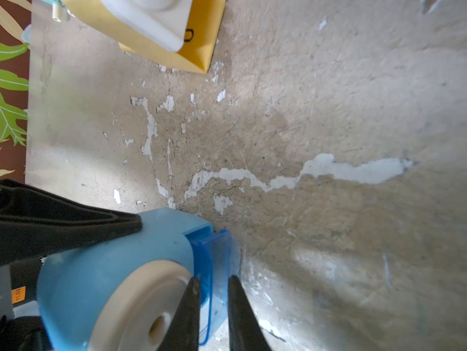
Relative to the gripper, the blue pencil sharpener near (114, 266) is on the left.
